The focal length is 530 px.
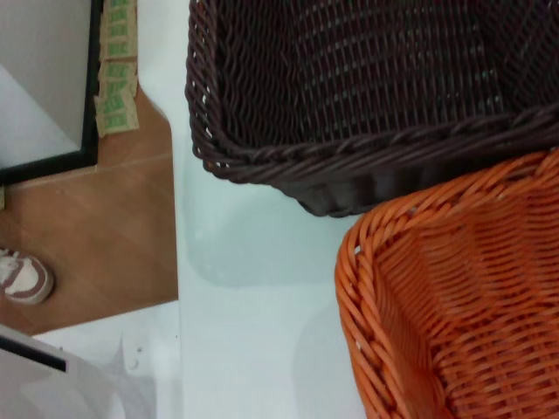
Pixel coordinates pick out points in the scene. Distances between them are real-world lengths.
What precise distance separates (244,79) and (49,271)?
1.10 m

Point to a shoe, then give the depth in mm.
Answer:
[22, 278], 1197 mm

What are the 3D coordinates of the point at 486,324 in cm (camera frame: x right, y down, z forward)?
(11.4, 6.4, 30.2)

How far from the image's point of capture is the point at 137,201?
1.29 metres

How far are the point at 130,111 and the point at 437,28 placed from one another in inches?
44.23

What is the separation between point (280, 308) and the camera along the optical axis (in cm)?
33.2

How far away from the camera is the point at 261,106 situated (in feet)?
1.06

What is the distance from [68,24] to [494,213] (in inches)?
53.84

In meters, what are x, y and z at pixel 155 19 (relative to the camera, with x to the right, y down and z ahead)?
(-0.108, -0.160, 0.445)

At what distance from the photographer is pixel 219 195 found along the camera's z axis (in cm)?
37.4

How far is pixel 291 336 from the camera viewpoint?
32.3 centimetres

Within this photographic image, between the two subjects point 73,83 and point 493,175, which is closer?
point 493,175

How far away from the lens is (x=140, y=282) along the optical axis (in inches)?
47.15

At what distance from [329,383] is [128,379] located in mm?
577

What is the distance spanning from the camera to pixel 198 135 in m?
0.27

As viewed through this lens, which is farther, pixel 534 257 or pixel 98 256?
pixel 98 256

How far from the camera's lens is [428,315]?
11.70 inches

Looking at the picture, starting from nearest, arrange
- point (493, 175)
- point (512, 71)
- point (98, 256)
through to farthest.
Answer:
point (493, 175)
point (512, 71)
point (98, 256)
